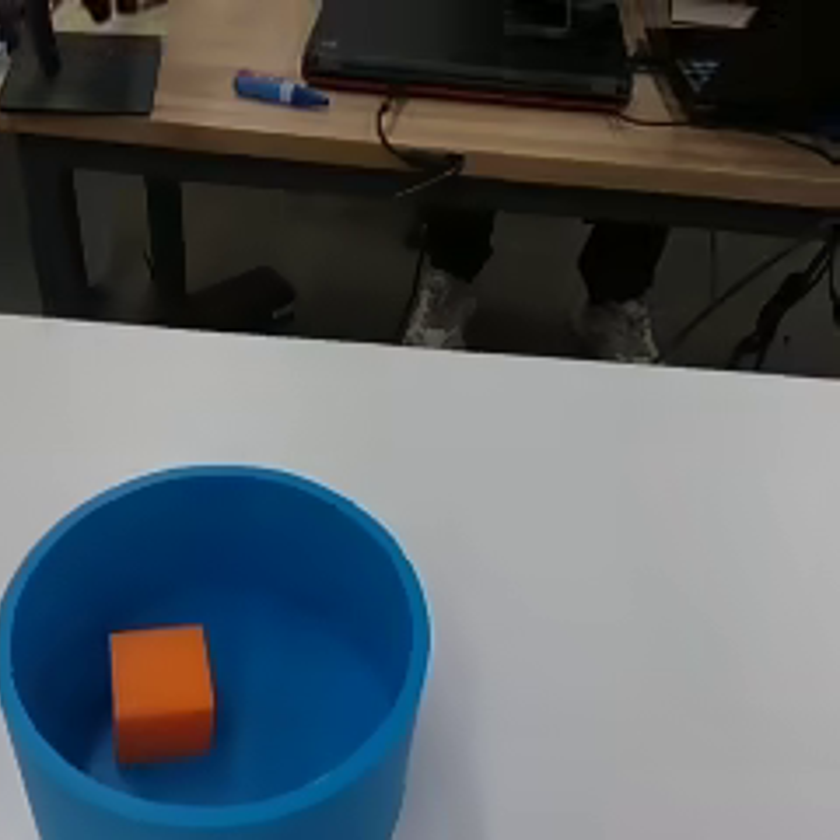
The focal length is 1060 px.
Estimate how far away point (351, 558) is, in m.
0.46
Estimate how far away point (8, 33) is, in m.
1.69
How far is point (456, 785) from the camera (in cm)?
46.8
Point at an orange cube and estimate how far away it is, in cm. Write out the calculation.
Location: (159, 691)
Opposite edges: (161, 628), (166, 761)
Apparent size = √((166 − 161)² + (761 − 628)²) = 133 px
Physical size ≈ 5.7 cm
Depth = focal length × physical size ÷ apparent size = 1060 × 5.7 ÷ 133 = 45.4 cm
